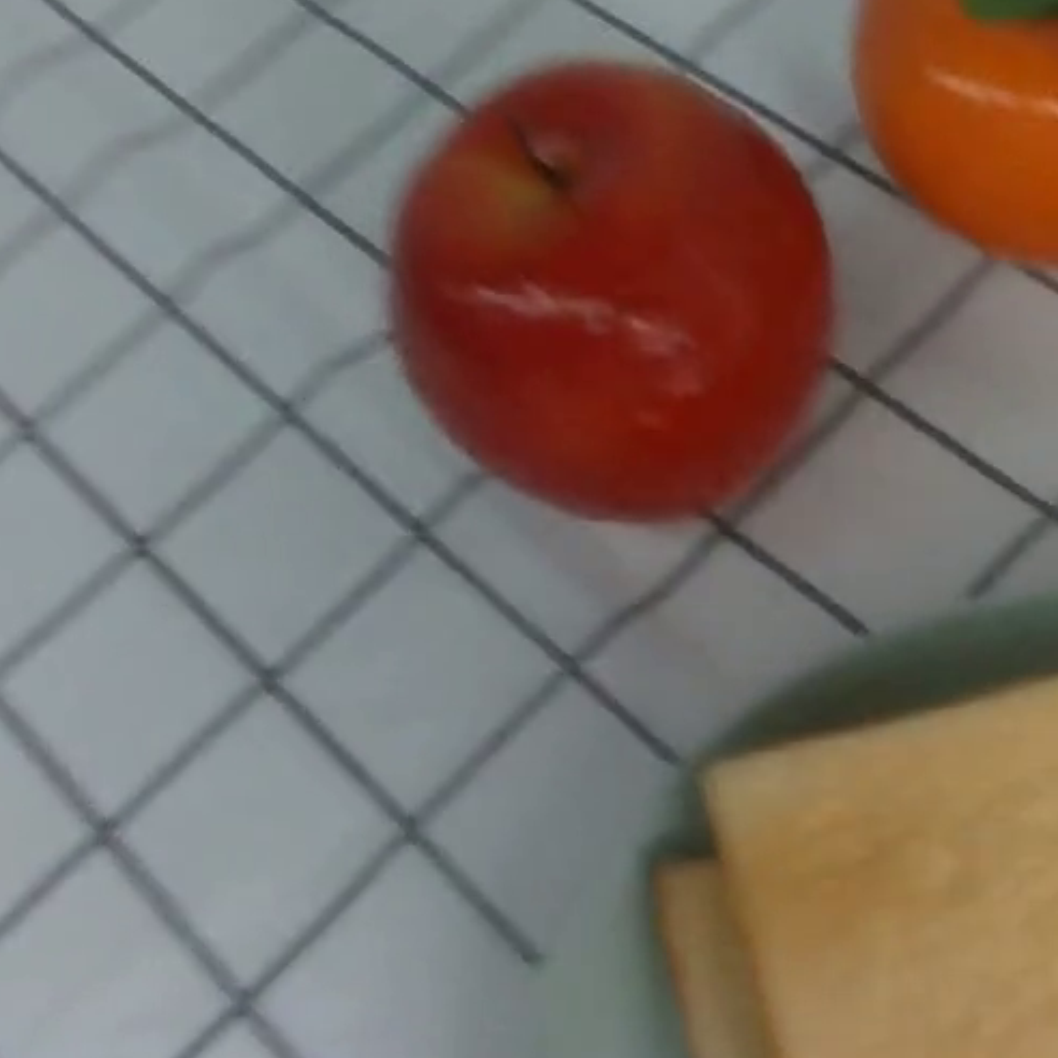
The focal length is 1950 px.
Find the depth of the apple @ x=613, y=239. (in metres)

That's 0.335 m.

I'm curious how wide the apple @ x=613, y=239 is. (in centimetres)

I'd put it at 8.3 cm.

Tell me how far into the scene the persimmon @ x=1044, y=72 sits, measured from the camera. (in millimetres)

Approximately 349 mm.

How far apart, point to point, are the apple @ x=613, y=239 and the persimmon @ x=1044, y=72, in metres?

About 0.083 m, straight-line.

